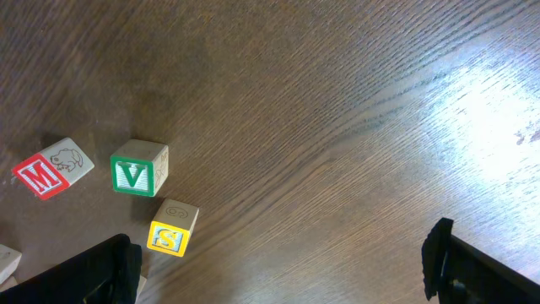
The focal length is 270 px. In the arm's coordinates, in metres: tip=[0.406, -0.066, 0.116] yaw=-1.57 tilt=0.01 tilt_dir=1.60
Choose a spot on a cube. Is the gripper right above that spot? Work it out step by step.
Cube: pixel (173, 223)
Where the gripper would land: (270, 129)
Offset right in the picture: about -0.075 m
Offset up in the picture: about -0.069 m
Picture right, in the arm's axes = (cos(yaw), sin(yaw)) = (cos(-1.57), sin(-1.57)) = (0.001, -1.000)
Picture up, in the arm's axes = (-sin(yaw), cos(yaw)) = (1.000, 0.001)
Move = offset right * picture right + offset up * picture up = -0.075 * (0.001, -1.000) + (-0.069) * (1.000, 0.001) = (-0.069, 0.075) m
Target = tip + move = (0.406, -0.066) + (-0.069, 0.075) = (0.337, 0.009) m
Distance to move = sqrt((-0.069)^2 + 0.075^2) = 0.102 m
Lined up (within 0.02 m)? 0.102 >= 0.02, so no
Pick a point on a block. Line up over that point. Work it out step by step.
Block: pixel (56, 167)
Where the gripper would land: (270, 129)
Offset right in the picture: about -0.150 m
Offset up in the picture: about -0.020 m
Picture right, in the arm's axes = (cos(yaw), sin(yaw)) = (cos(-1.57), sin(-1.57)) = (0.001, -1.000)
Picture up, in the arm's axes = (-sin(yaw), cos(yaw)) = (1.000, 0.001)
Move = offset right * picture right + offset up * picture up = -0.150 * (0.001, -1.000) + (-0.020) * (1.000, 0.001) = (-0.020, 0.150) m
Target = tip + move = (0.406, -0.066) + (-0.020, 0.150) = (0.386, 0.084) m
Distance to move = sqrt((-0.020)^2 + 0.150^2) = 0.151 m
Lined up before moving (within 0.02 m)? 0.151 >= 0.02, so no
